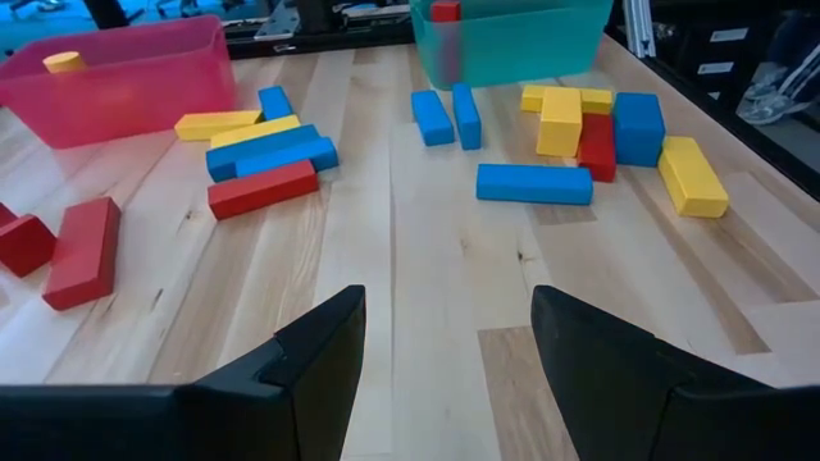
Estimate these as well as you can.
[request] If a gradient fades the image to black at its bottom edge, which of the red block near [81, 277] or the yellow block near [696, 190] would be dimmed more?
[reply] the red block
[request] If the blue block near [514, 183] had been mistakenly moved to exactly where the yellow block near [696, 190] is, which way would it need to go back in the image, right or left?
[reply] left
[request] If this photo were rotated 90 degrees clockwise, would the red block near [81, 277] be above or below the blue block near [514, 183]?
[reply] above
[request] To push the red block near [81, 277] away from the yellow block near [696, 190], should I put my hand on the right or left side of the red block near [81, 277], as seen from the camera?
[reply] right
